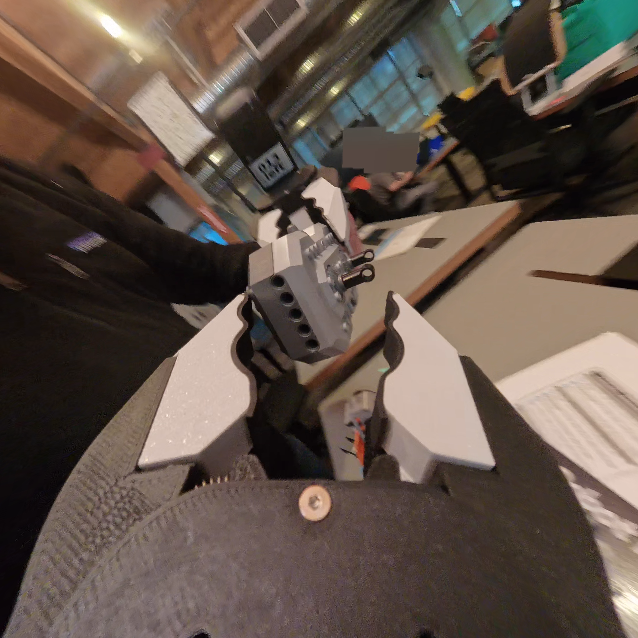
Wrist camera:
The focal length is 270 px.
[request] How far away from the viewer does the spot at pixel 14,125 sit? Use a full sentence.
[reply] The spot at pixel 14,125 sits 240.0 centimeters from the camera.
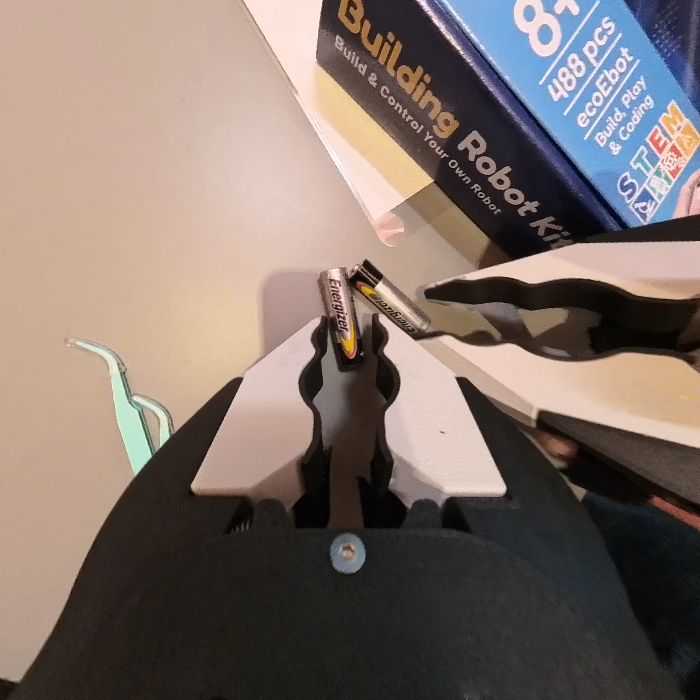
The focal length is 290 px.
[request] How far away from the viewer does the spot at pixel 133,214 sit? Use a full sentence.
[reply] The spot at pixel 133,214 sits 13.1 centimeters from the camera.
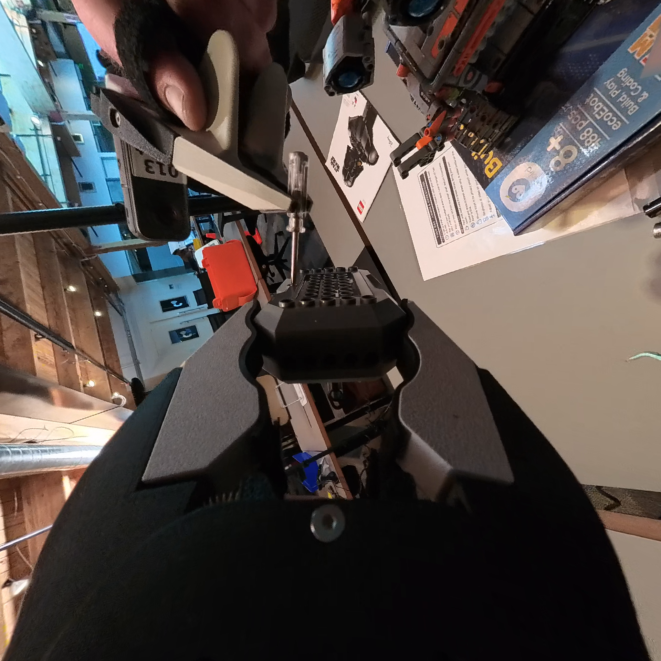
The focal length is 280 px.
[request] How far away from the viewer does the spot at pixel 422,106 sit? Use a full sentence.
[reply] The spot at pixel 422,106 sits 24.9 centimeters from the camera.
